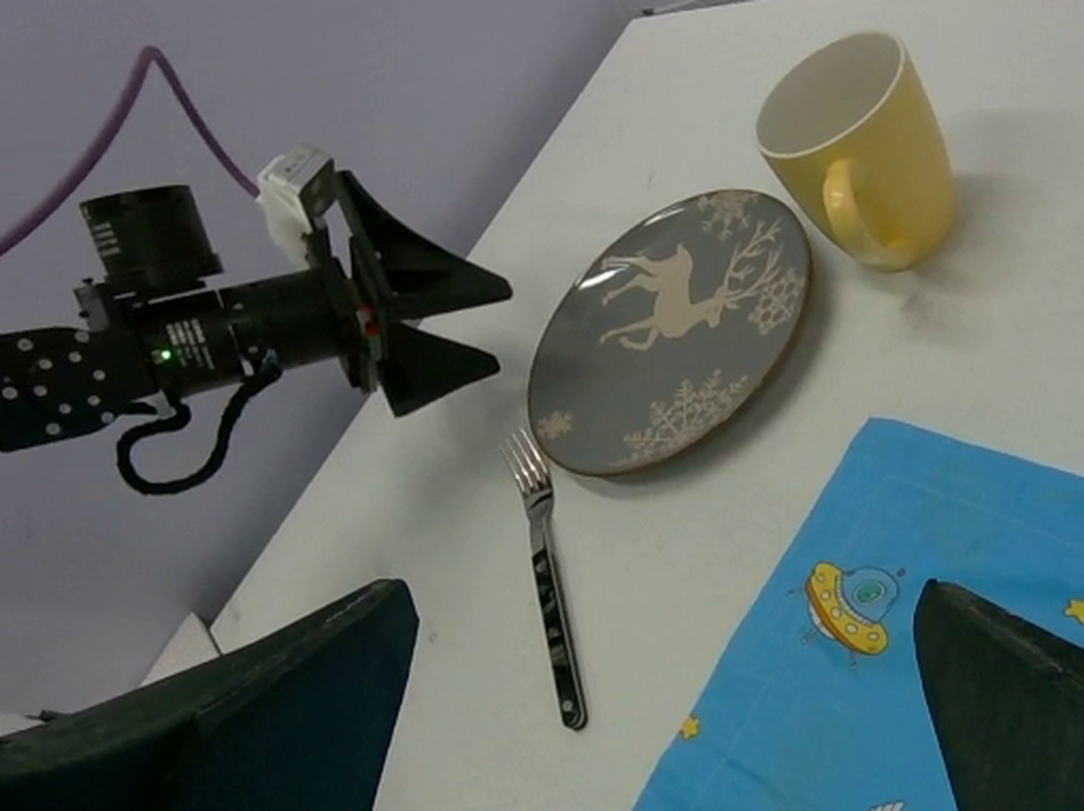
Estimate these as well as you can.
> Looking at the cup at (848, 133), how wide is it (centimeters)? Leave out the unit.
7.5
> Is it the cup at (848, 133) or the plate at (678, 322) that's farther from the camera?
plate
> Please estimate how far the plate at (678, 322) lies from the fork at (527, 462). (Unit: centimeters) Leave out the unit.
14.0
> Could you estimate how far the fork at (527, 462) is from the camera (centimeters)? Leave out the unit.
57.4
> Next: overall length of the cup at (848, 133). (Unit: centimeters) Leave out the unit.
11.8
